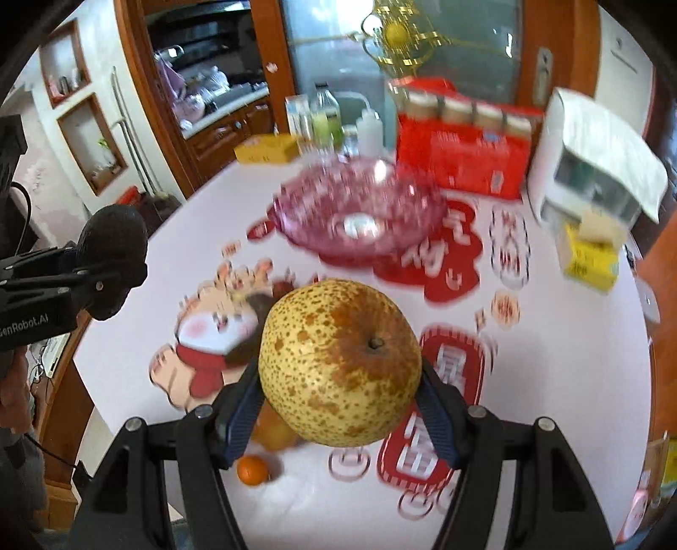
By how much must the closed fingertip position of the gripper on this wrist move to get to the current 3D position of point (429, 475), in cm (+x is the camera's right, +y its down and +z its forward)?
(9.9, 16.8, 9.1)

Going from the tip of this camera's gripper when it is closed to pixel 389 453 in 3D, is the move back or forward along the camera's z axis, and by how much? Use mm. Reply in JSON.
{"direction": "forward", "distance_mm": 113}

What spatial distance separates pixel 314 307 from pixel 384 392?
37 mm

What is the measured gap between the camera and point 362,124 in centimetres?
50.4

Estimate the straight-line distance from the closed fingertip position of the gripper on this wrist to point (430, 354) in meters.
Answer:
0.213

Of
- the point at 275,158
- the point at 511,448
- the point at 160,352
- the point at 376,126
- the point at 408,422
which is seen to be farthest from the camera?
the point at 275,158

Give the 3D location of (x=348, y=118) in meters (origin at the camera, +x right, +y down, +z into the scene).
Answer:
(0.025, -0.483, 0.606)

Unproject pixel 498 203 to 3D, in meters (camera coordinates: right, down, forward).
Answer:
(0.344, -0.190, 0.460)

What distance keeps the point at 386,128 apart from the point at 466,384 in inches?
26.21

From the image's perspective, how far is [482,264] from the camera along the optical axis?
0.375 metres

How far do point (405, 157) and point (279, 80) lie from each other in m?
0.477

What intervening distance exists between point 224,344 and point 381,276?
25.0 cm

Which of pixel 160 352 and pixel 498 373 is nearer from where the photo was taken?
pixel 498 373

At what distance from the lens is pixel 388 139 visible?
63.8 cm

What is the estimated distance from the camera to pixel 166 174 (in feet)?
3.682

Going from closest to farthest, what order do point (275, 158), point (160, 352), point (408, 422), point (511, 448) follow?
point (511, 448), point (408, 422), point (160, 352), point (275, 158)

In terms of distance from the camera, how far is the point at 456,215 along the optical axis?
44.4 cm

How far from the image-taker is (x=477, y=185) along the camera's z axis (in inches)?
17.80

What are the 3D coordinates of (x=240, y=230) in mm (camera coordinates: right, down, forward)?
(-196, -120, 474)

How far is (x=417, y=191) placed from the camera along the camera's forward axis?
39.6cm

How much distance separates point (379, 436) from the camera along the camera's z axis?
84mm

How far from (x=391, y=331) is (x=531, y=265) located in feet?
1.383

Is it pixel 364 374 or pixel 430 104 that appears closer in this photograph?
pixel 364 374

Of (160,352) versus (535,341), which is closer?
(535,341)

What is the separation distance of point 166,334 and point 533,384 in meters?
0.557

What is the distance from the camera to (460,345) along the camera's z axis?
306mm

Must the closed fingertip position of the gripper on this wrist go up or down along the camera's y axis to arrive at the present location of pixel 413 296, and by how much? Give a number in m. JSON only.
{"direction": "up", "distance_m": 0.028}
